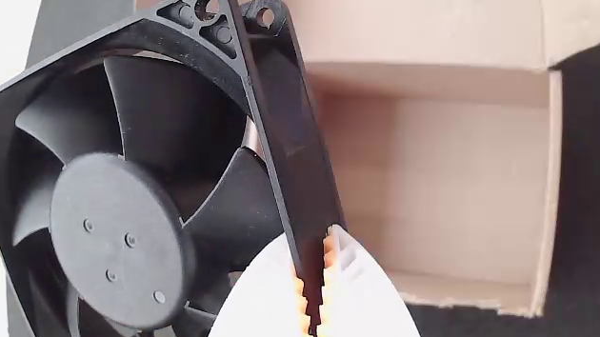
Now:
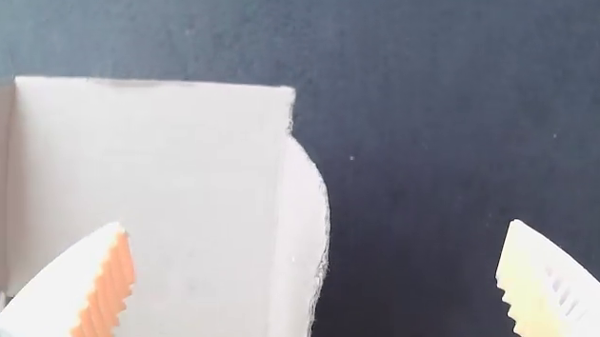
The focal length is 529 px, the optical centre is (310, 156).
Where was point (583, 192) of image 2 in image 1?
out of view
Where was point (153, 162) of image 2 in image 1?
out of view
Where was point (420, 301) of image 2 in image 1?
out of view
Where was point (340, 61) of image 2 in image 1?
out of view
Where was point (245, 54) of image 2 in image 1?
out of view
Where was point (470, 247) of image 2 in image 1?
out of view
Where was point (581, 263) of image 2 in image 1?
out of view
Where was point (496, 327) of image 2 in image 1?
out of view
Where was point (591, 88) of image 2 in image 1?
out of view
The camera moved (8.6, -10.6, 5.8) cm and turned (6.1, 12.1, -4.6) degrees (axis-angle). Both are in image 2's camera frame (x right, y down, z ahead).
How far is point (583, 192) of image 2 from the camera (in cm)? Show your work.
Match in image 1: out of view, so can't triangulate
Depth ≈ 27.9 cm
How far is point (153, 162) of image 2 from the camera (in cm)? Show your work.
Match in image 1: out of view, so can't triangulate
Depth ≈ 21.8 cm
